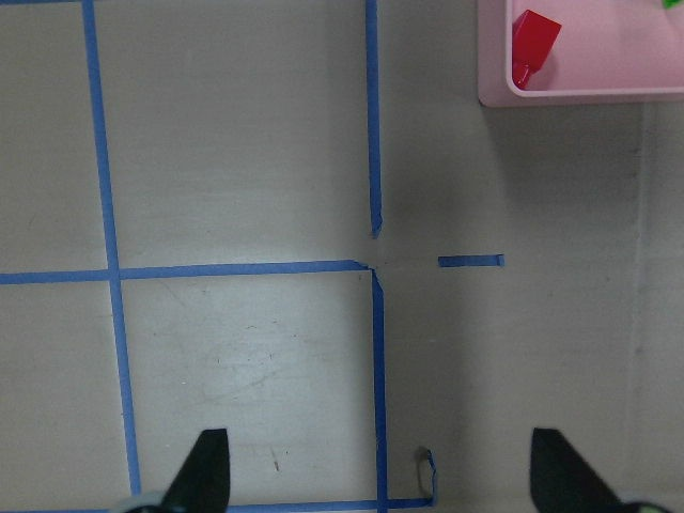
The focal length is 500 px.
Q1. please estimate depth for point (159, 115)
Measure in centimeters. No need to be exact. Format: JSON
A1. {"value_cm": 43}

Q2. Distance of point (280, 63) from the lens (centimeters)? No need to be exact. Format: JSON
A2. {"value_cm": 43}

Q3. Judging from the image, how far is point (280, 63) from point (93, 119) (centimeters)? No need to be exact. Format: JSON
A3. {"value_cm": 17}

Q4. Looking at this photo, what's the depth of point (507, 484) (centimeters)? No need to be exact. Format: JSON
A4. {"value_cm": 48}

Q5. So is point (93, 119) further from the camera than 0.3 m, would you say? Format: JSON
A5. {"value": true}

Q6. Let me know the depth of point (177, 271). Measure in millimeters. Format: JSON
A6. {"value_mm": 452}

